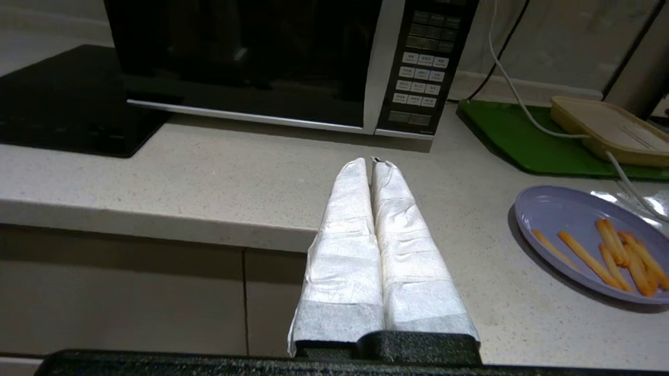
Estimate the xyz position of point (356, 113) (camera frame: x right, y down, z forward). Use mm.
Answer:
(32, -118, 518)

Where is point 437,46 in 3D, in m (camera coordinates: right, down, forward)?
(0.137, -0.193, 0.449)

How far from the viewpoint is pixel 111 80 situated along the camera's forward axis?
629 mm

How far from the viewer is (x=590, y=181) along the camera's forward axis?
57.6cm

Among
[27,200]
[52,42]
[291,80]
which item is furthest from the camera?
[52,42]

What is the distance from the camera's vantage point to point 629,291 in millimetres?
363

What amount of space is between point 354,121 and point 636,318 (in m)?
0.415

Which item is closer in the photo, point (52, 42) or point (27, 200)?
point (27, 200)

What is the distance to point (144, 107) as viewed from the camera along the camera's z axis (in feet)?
1.805

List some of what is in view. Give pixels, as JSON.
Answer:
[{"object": "white cable", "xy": [533, 122]}]

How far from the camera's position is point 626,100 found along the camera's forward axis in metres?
0.923

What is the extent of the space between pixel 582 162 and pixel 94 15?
1.123 meters

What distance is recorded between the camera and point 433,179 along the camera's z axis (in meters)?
0.505

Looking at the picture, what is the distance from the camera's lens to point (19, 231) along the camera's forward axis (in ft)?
1.357

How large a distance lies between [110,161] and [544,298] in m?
0.544

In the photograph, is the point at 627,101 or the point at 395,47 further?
the point at 627,101

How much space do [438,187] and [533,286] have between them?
179mm

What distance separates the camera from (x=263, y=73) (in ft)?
1.591
